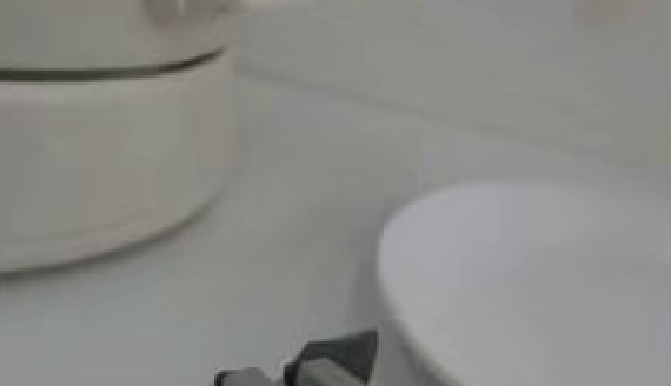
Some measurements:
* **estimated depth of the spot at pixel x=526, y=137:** 0.704 m
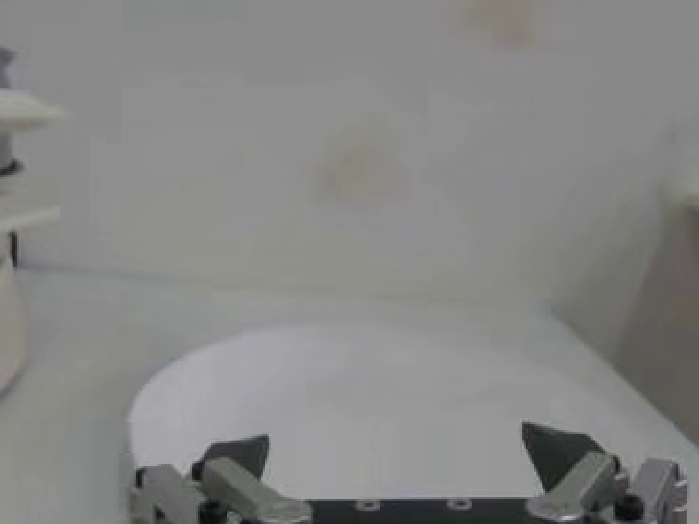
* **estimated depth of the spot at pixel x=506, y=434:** 0.428 m
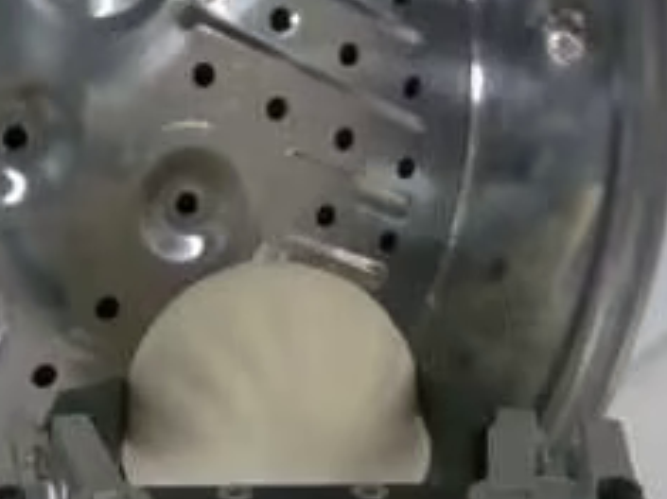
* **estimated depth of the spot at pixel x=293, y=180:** 0.271 m
